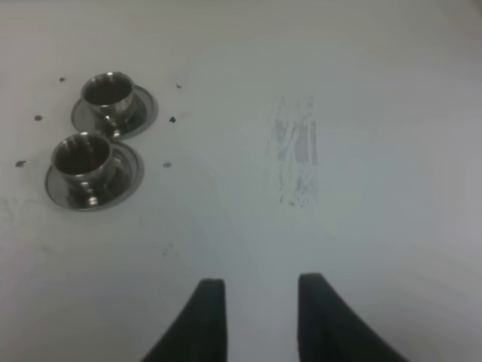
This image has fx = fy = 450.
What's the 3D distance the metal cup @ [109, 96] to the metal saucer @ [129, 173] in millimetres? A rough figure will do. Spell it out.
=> one hundred eight millimetres
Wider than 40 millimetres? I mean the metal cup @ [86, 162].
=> yes
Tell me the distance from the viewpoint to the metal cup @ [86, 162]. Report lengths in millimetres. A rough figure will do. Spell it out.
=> four hundred sixty-four millimetres
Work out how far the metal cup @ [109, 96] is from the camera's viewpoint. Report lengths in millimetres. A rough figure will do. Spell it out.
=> five hundred twenty-four millimetres
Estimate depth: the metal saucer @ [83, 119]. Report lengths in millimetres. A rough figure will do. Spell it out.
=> five hundred twenty-five millimetres
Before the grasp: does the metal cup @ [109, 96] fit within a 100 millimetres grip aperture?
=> yes
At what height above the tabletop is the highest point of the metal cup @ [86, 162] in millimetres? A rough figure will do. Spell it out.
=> forty-one millimetres
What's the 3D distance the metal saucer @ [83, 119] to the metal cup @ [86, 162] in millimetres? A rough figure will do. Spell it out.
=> eighty-three millimetres
